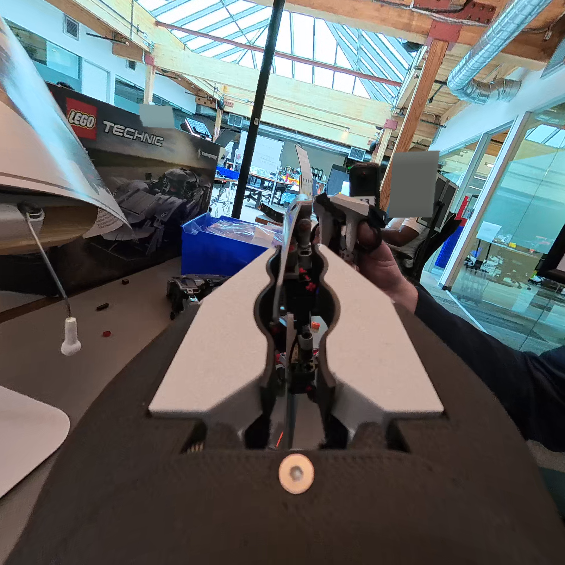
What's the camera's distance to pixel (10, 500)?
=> 0.196 meters
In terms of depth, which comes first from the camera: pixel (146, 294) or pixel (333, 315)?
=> pixel (333, 315)
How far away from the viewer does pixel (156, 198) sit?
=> 0.525 meters
